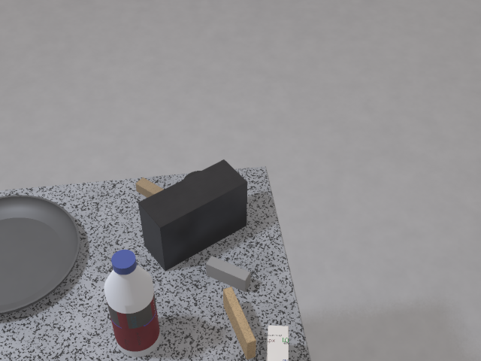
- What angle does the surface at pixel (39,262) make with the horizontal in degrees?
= 0
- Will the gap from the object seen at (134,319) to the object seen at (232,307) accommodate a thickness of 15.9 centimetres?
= Nope.
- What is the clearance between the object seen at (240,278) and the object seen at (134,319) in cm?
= 11.3
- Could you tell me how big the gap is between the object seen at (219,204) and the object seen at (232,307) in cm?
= 10.6
